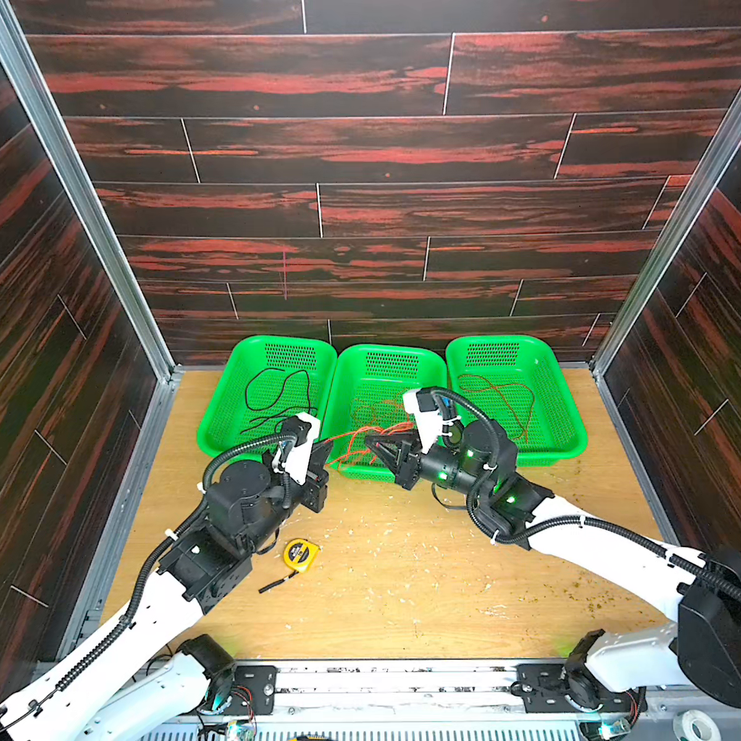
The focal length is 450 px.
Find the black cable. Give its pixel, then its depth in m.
(309, 406), 1.134 m
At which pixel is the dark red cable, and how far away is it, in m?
(525, 435), 1.066 m
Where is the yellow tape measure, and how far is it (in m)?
(300, 554), 0.885 m
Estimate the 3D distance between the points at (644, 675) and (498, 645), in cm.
27.9
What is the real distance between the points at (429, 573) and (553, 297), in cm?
69.7
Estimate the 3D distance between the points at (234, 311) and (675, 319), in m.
0.983
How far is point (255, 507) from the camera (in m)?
0.518
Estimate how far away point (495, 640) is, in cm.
81.1
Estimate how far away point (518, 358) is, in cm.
118.7
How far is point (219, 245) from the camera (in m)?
0.969
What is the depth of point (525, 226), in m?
0.936
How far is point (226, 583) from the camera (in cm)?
51.6
